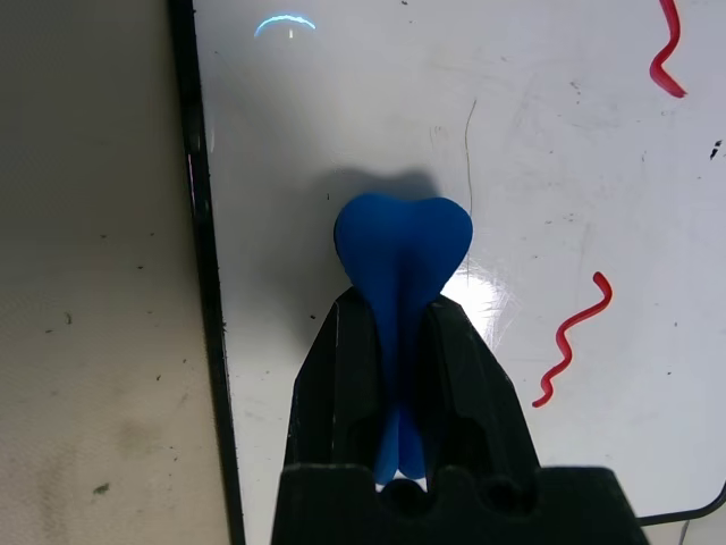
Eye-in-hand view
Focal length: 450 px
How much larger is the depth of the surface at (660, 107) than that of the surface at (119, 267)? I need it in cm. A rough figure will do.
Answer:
Close to 2 centimeters.
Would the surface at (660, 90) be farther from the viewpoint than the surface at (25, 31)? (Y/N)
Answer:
Y
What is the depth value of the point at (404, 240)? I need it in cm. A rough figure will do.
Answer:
12 centimeters, roughly.
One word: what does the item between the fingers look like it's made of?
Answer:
Rubber
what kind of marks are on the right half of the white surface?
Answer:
There are wavy red squiggles, along with some small dark specks and scuffs.
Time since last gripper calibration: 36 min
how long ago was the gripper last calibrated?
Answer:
It was last calibrated 36 minutes ago.
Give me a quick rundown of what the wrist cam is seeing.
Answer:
A black gripper is holding a blue, bone-shaped object over a glossy white board with a dark edge. The board has red squiggles and some scuffs on it, and a beige surface with dark specks runs along the left side.
